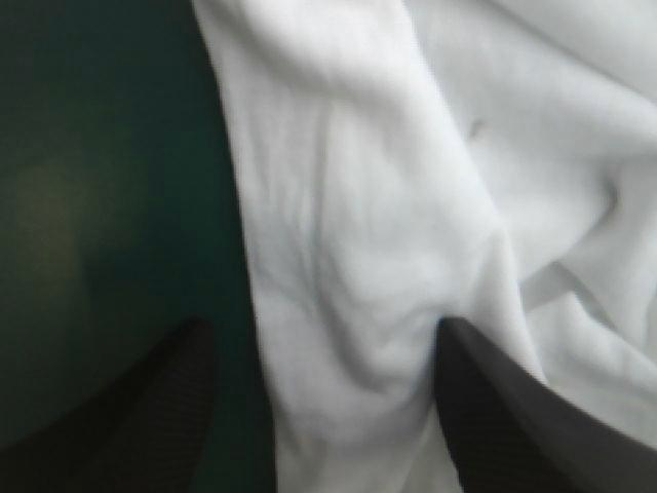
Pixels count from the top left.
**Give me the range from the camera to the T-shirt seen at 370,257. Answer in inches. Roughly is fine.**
From where the picture was taken, the T-shirt seen at 370,257 is about 4 in away.

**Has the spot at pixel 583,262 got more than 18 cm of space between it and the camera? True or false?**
false

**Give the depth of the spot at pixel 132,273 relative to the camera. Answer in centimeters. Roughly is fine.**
The spot at pixel 132,273 sits 12 cm from the camera.

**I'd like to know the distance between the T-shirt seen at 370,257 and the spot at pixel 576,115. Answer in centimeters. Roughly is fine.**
The actual distance between the T-shirt seen at 370,257 and the spot at pixel 576,115 is close to 5 cm.

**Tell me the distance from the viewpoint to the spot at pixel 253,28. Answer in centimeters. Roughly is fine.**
The spot at pixel 253,28 sits 10 cm from the camera.

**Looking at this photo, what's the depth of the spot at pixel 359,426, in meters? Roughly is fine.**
The z-distance from the camera to the spot at pixel 359,426 is 0.12 m.

